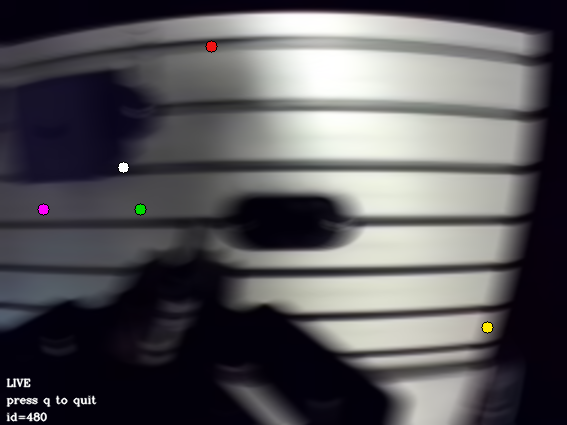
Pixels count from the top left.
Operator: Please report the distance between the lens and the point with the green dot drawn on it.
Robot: ~36.7 centimeters
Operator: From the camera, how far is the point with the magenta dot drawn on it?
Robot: ~36.7 centimeters
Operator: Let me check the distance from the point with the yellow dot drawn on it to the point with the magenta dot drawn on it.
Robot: ~46.6 centimeters
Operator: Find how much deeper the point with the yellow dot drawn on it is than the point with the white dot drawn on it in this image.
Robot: ~5.9 centimeters
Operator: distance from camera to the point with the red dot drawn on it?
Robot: ~32.1 centimeters
